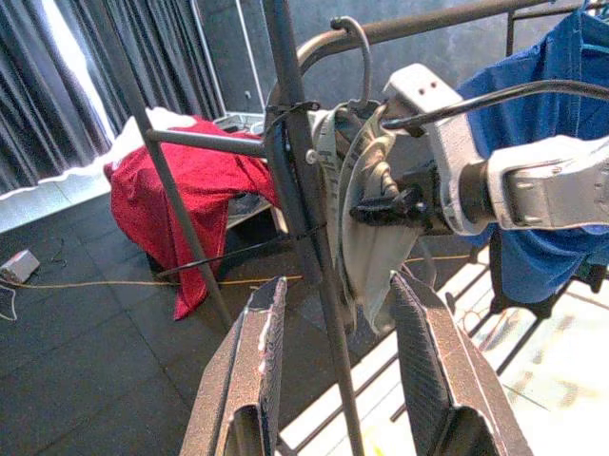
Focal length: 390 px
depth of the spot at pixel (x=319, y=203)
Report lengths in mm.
Somewhere near 335 mm.
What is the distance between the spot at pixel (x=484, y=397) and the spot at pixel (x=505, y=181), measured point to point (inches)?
Straight line: 9.9 in.
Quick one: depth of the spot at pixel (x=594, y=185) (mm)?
Looks like 246 mm.
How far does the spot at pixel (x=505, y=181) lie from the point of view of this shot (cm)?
Its depth is about 28.4 cm.
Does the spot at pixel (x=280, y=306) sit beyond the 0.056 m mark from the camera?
yes
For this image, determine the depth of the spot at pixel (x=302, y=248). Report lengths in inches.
Approximately 13.8 in.
